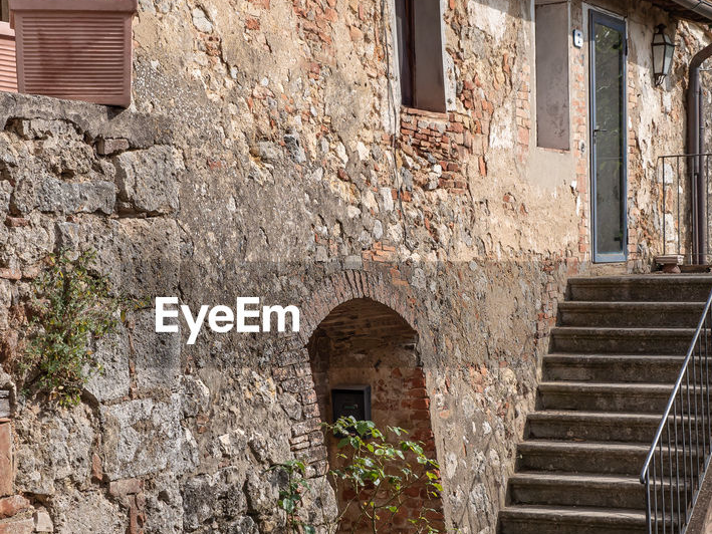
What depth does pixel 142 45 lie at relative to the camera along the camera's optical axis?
541 cm

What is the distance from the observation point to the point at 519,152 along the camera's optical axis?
28.9 ft

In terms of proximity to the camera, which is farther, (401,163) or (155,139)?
(401,163)

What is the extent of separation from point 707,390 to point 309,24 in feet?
11.8

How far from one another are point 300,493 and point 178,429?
1.57m

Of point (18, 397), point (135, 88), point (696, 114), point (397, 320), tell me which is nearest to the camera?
point (18, 397)

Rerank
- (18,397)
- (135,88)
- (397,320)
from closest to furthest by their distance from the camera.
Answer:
1. (18,397)
2. (135,88)
3. (397,320)

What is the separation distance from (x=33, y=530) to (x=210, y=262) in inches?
80.1

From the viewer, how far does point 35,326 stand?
3.89 m

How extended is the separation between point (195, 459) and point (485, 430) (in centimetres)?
315

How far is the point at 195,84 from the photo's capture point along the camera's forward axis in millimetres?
5730

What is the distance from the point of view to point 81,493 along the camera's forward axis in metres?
4.03

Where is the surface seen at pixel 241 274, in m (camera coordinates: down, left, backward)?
(0.04, 0.56, -5.85)

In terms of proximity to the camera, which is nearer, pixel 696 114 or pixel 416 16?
pixel 416 16

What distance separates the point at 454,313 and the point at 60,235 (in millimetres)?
4147

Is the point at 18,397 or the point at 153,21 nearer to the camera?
the point at 18,397

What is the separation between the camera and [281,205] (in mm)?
6234

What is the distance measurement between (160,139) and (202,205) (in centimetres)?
121

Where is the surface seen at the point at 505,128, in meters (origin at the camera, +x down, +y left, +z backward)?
(-0.97, -1.06, -8.62)

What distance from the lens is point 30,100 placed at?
3915mm

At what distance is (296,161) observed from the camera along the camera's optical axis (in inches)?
252

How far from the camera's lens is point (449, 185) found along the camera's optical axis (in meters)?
7.87

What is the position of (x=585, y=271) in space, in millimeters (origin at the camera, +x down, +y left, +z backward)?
(39, -1854, -9812)
